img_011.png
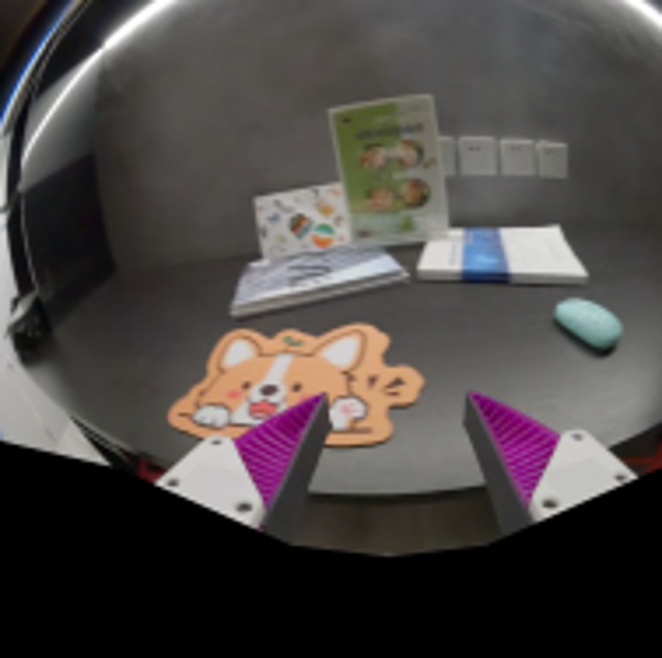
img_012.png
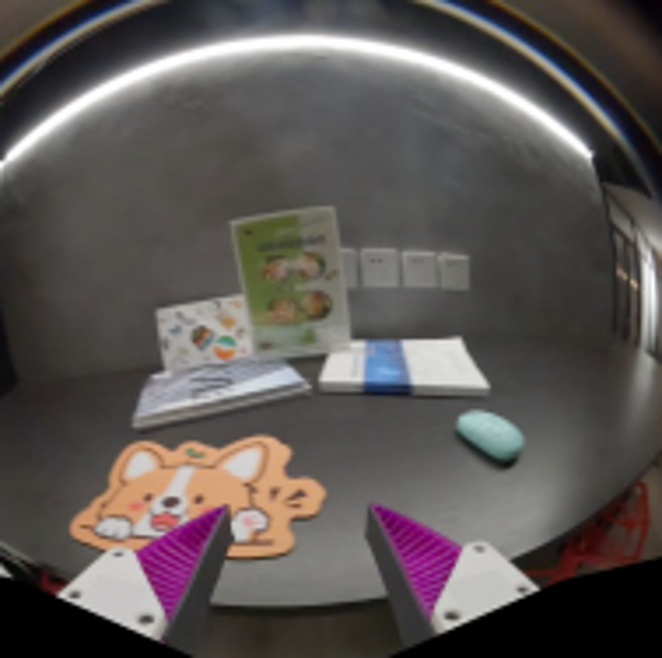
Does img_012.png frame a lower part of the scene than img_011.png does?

no

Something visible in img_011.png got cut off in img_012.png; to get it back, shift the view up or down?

down

